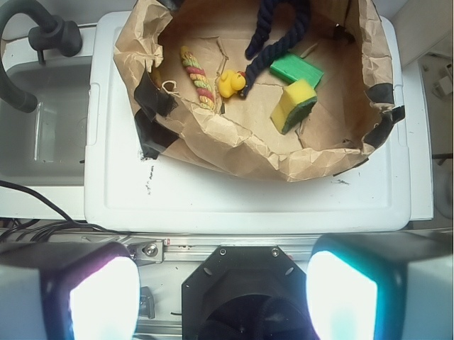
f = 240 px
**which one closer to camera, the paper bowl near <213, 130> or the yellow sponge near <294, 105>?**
paper bowl

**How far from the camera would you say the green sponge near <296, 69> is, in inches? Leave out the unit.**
11.0

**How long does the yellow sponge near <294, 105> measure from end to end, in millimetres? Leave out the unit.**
64

